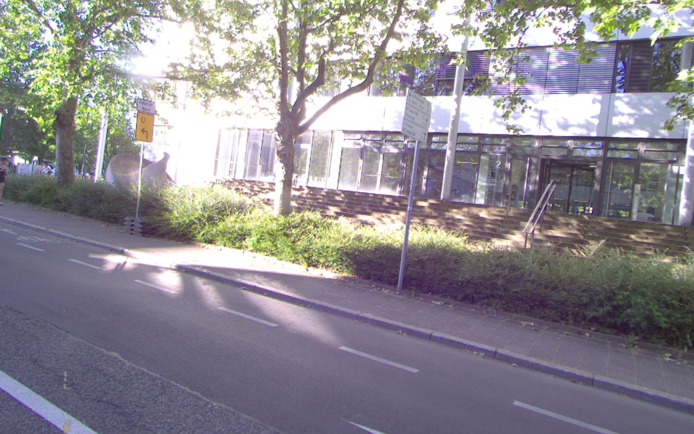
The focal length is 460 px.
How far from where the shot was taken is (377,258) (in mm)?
9261

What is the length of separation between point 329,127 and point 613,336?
20.0 meters

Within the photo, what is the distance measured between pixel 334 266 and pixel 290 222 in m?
1.78

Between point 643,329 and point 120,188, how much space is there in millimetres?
13163

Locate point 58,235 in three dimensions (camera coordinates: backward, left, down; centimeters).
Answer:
(-1138, 712, 43)

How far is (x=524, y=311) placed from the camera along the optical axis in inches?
309

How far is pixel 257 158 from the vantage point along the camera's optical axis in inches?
1293

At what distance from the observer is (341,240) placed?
991 centimetres

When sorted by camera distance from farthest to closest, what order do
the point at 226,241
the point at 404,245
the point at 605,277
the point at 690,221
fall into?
the point at 690,221 > the point at 226,241 > the point at 404,245 > the point at 605,277

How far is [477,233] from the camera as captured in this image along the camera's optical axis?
49.0 ft

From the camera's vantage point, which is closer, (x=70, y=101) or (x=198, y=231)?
(x=198, y=231)

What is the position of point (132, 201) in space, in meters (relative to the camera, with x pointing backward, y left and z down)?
(-12.92, 6.03, -0.41)

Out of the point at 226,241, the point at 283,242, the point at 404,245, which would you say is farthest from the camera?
the point at 226,241

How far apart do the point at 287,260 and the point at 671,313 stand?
22.9 ft

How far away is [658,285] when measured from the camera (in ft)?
23.3

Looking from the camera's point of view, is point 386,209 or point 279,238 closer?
point 279,238

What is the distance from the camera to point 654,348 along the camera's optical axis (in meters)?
6.75

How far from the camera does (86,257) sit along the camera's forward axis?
8974 millimetres

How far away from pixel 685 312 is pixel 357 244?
18.3 ft

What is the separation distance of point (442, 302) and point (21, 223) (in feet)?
37.0

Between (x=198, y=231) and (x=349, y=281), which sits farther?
(x=198, y=231)

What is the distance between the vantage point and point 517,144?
893 inches

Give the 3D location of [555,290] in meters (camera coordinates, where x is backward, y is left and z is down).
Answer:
(-7.77, -3.46, 1.17)
